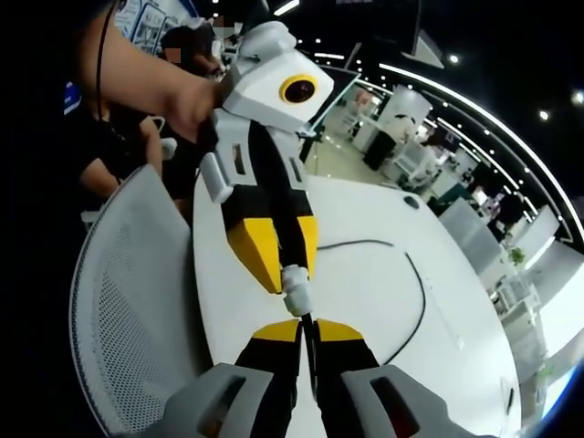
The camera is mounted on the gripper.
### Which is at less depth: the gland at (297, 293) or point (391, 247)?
The gland at (297, 293).

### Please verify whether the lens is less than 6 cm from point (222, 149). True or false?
False.

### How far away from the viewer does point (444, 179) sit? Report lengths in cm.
417.9 cm.

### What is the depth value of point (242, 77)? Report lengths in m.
0.095 m.

